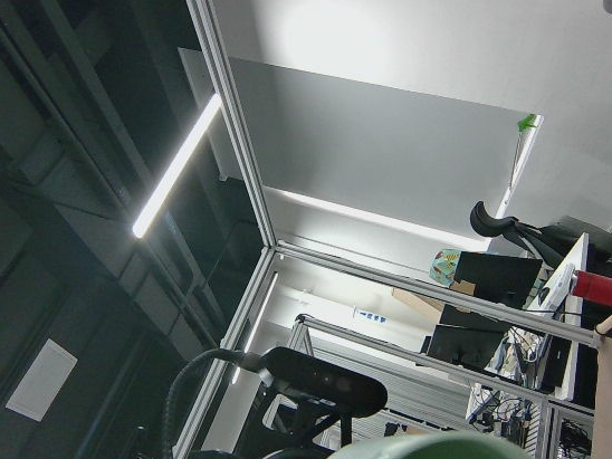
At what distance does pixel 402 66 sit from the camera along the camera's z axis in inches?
128.46

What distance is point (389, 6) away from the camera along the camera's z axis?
2.956 metres

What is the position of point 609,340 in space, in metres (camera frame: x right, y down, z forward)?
(0.747, 0.272, 1.279)

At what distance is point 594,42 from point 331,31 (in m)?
1.499

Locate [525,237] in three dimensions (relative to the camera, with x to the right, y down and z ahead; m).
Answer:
(1.117, 0.039, 2.631)

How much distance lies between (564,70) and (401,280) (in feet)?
6.961

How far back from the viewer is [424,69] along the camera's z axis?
10.567 ft

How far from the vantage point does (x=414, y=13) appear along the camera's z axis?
2.935 metres

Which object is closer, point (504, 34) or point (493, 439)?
point (493, 439)

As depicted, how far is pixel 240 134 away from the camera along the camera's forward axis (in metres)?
1.113

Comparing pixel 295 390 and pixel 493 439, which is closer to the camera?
pixel 493 439

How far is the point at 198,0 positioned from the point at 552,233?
2209mm

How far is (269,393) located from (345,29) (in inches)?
124.54

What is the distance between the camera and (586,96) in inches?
116.28

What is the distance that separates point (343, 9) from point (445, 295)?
2260 millimetres

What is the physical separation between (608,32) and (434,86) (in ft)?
3.262

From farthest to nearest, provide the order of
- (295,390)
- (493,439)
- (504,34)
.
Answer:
(504,34) → (295,390) → (493,439)

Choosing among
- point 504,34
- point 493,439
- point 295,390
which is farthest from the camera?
point 504,34

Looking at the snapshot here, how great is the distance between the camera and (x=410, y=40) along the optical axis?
10.127 ft

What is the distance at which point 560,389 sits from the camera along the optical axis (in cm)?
188.4

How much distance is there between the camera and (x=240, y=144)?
1138 millimetres

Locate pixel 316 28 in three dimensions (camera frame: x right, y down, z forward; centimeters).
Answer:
(6.9, -129.5, 327.9)
